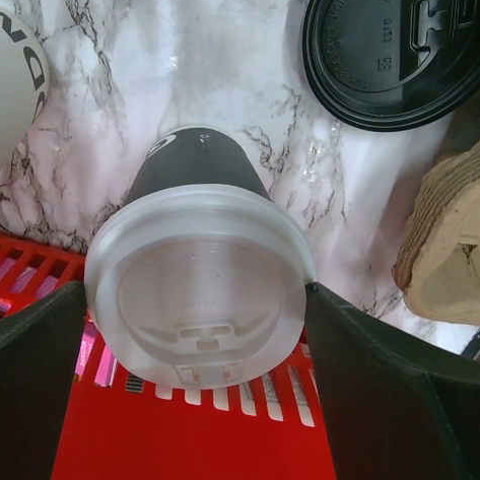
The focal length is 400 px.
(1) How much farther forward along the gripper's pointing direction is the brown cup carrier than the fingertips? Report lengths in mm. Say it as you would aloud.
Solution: fifty-eight millimetres
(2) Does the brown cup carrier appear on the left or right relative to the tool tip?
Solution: right
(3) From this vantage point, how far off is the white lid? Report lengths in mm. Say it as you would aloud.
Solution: one hundred thirty-two millimetres
